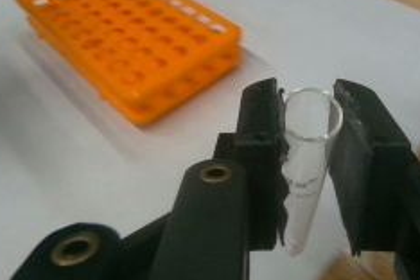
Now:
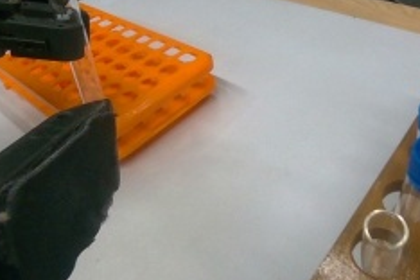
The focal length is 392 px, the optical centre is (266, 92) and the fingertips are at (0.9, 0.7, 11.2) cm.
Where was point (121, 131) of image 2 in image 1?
[147, 98]
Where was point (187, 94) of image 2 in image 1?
[214, 64]
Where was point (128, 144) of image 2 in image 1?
[152, 110]
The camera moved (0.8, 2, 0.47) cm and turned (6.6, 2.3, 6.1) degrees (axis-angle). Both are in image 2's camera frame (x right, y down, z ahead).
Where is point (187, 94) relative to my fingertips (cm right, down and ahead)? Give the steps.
Match in image 1: (214, 64)
Lens distortion: small
With the camera's turn undone = (214, 64) rotated by (-6.6, -2.3, -6.1) degrees = (198, 116)
Parallax in y = 116 - 94 = 22 px
Pixels from centre = 116 - 92 = 24 px
Depth = (focal length * move down - pixels from centre * move ahead) / parallax = (392 * 2 - 24 * 0.47) / 22 = (784 - 11.28) / 22 = 772.72 / 22 = 35.1 cm
Right of the camera = (x - centre x) * depth / focal length = (187 - 266) * 35.1 / 392 = -7.1 cm
Down from the camera = (y - centre y) * depth / focal length = (94 - 92) * 35.1 / 392 = 0.2 cm
Offset = (right, down, depth) - fingertips = (-7.1, 0.2, 35.1) - (0.9, 0.7, 11.2) = (-8.0, -0.5, 23.9) cm
Between the fingers? no
